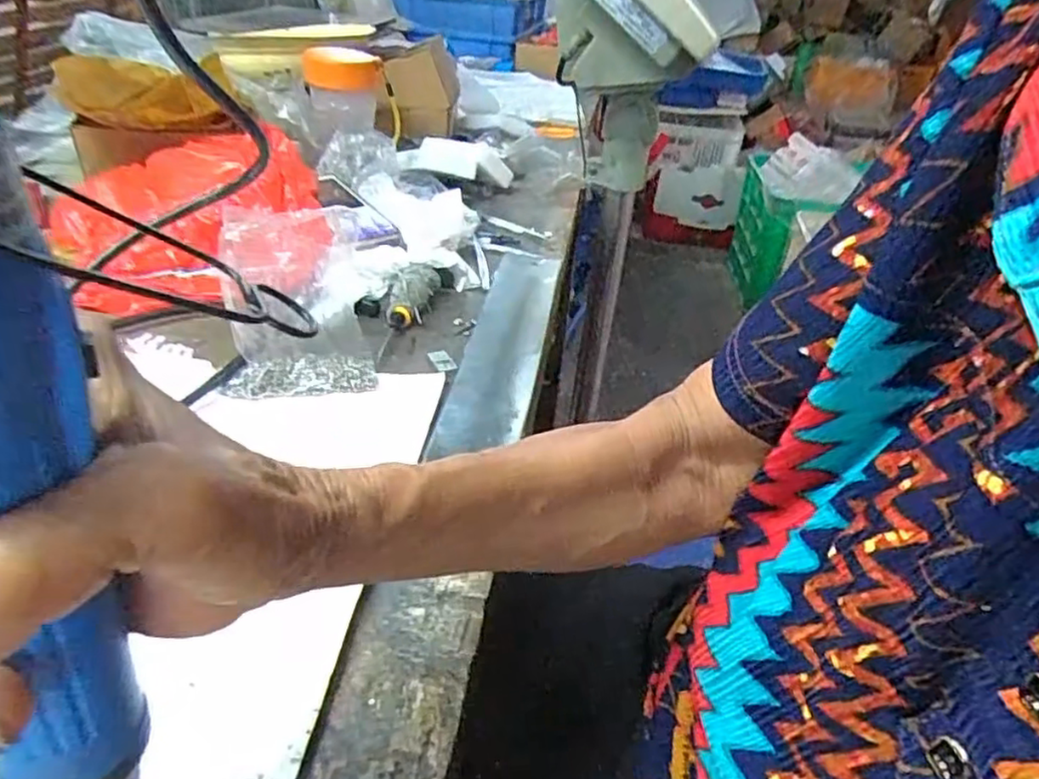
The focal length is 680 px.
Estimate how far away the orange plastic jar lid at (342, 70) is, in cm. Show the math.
Endpoints: (301, 68), (381, 71)
Physical size: about 8.9 cm
Size in pixels = sqrt((381 - 301)^2 + (71 - 68)^2) = 80 px
Depth = focal length * physical size / size in pixels = 680 * 8.9 / 80 = 75.7 cm
